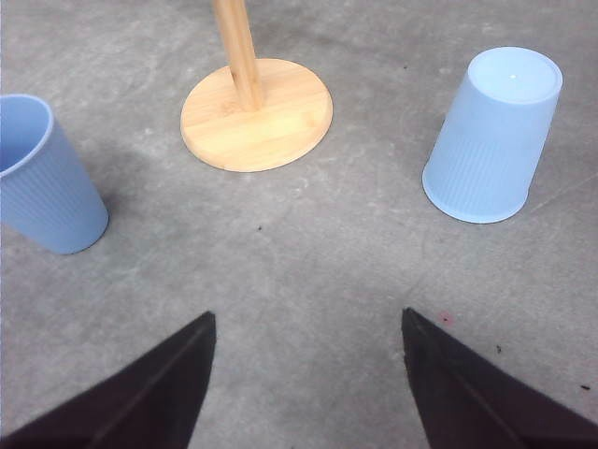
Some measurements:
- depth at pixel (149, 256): 34 centimetres.
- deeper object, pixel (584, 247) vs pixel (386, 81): Pixel (386, 81).
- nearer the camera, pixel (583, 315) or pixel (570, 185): Pixel (583, 315).
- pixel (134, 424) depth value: 8 centimetres.
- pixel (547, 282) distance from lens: 30 centimetres.
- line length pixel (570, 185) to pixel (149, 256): 35 centimetres.
